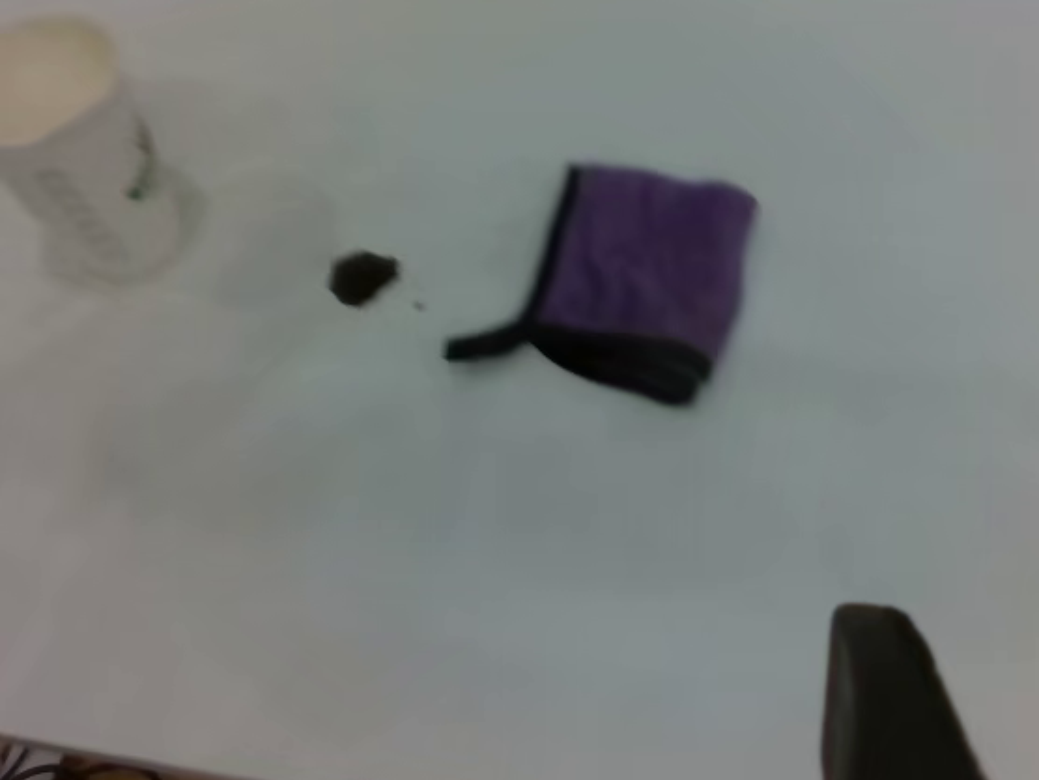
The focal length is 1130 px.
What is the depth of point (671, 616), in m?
0.51
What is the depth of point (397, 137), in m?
0.67
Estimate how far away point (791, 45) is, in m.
0.69
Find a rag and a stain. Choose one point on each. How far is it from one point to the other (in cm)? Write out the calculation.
Rag: pixel (645, 279), depth ≈ 58.6 cm
Stain: pixel (361, 275), depth ≈ 62.2 cm
Gap in the image plane ≈ 15.4 cm
Depth gap = 62.2 - 58.6 = 3.6 cm
Total distance = √(gap in the image plane² + depth gap²) = √(15.4² + 3.6²) = 15.8 cm
